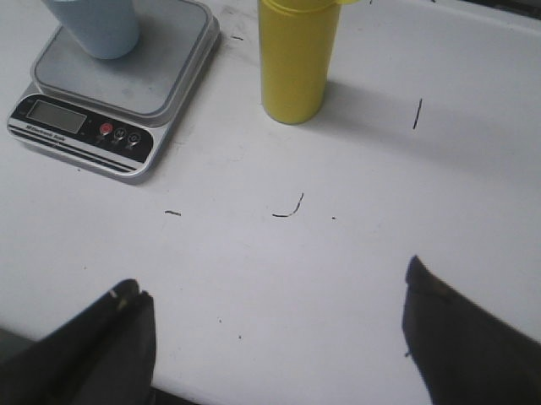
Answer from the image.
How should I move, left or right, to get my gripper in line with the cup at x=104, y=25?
Left
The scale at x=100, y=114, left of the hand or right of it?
Left
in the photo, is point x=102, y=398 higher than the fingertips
No
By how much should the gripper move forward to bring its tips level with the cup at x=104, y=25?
0.283 m
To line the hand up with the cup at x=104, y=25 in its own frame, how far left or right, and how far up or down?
Left 0.143 m, up 0.079 m
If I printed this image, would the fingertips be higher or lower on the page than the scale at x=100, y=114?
Lower
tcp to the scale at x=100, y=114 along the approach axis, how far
0.299 m
